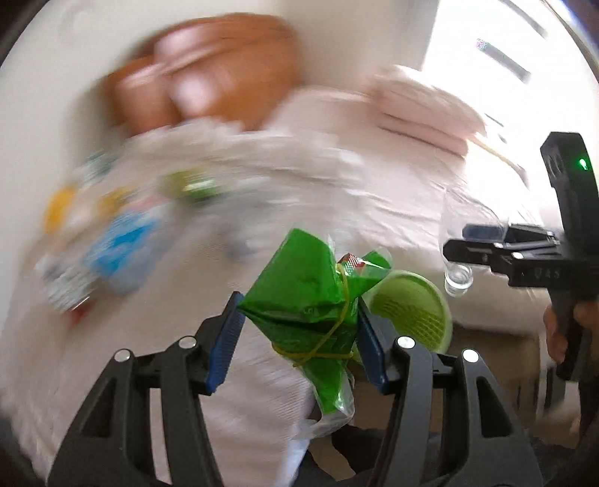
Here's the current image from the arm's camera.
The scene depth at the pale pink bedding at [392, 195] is 794 mm.
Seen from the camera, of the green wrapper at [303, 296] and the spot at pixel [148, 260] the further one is the spot at pixel [148, 260].
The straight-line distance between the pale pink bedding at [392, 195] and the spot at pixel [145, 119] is 828 mm.
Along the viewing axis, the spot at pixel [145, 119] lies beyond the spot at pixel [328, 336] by 306 mm.
